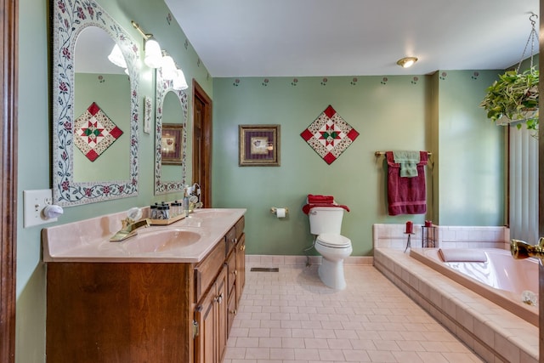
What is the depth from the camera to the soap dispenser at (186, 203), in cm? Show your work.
Edges: (185, 186), (185, 216)
Real size across the view ≈ 23.5 cm
Size in pixels = 216 - 186 = 30 px
Focal length ≈ 230 px
Depth = focal length · real size / size in pixels = 230 · 23.5 / 30 = 180.2 cm
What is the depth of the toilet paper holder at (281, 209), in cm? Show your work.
Edges: (270, 210), (288, 212)
Real size across the view ≈ 22.2 cm
Size in pixels = √((288 - 270)² + (212 - 210)²) = 18 px
Depth = focal length · real size / size in pixels = 230 · 22.2 / 18 = 283.7 cm
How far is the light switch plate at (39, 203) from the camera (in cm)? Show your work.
Edges: (39, 189), (39, 225)
Real size across the view ≈ 12.1 cm
Size in pixels = 225 - 189 = 36 px
Depth = focal length · real size / size in pixels = 230 · 12.1 / 36 = 77.3 cm
